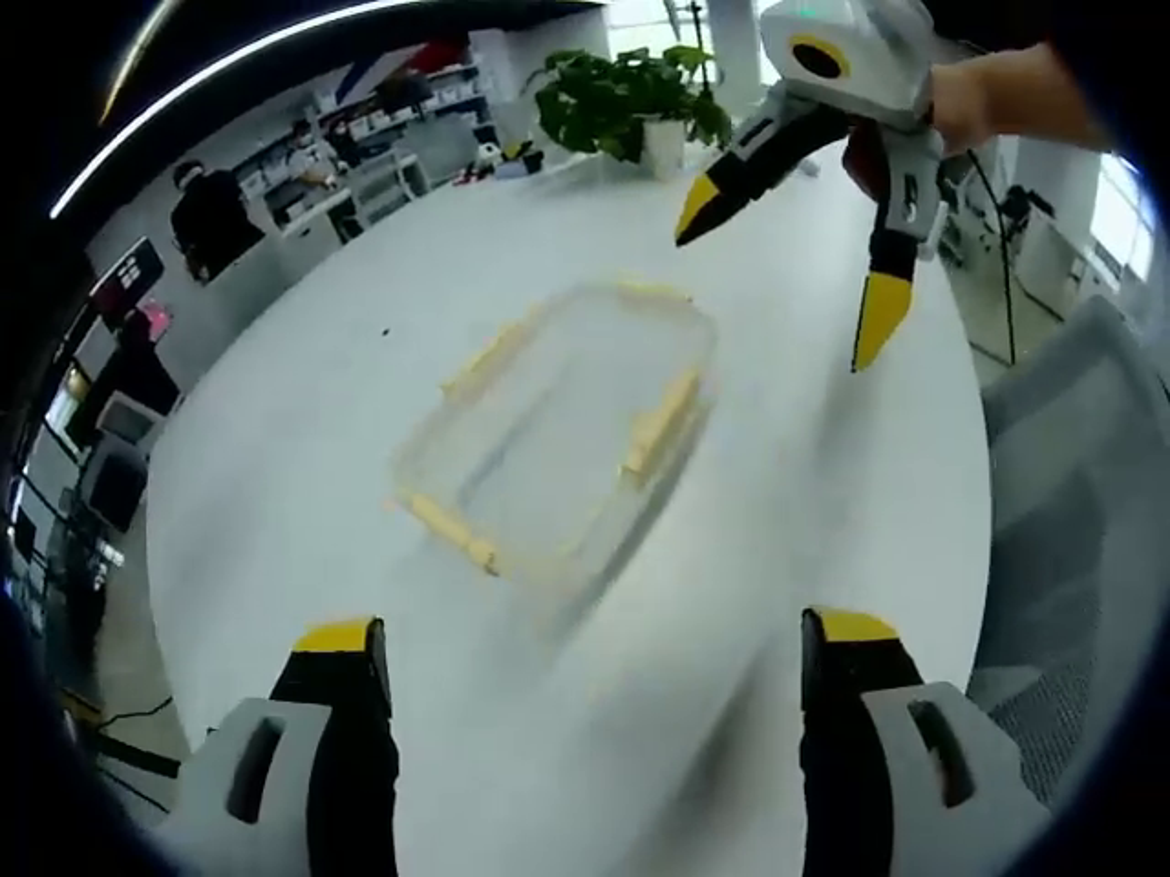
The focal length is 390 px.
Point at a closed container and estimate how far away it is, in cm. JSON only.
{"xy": [549, 430], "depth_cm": 26.3}
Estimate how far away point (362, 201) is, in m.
1.95
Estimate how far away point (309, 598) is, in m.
0.21
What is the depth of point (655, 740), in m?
0.14
